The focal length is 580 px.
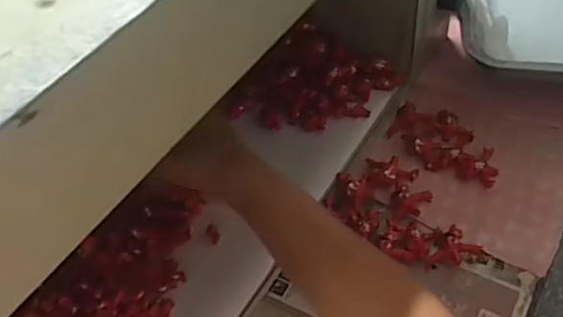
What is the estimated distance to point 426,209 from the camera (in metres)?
0.505

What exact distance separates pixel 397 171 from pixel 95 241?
0.263 metres

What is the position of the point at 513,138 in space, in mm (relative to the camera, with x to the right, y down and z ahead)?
(223, -19, 542)

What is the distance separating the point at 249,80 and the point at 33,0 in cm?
34.6

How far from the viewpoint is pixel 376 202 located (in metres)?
0.516

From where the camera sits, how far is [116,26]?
24.3 centimetres

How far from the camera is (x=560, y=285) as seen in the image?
1.196 meters

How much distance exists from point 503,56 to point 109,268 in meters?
0.393

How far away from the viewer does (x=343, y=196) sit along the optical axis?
1.691 feet

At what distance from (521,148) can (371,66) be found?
0.170 metres

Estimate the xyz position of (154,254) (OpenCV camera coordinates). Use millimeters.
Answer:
(-100, 79, 479)

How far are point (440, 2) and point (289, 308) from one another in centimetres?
33.9

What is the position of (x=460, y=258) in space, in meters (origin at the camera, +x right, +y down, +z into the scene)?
(0.151, 0.084, 0.472)

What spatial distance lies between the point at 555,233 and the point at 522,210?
35 millimetres

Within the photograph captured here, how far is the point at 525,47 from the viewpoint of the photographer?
0.599m

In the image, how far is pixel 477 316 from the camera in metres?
0.438

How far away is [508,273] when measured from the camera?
461mm

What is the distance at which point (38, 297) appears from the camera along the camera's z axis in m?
0.440
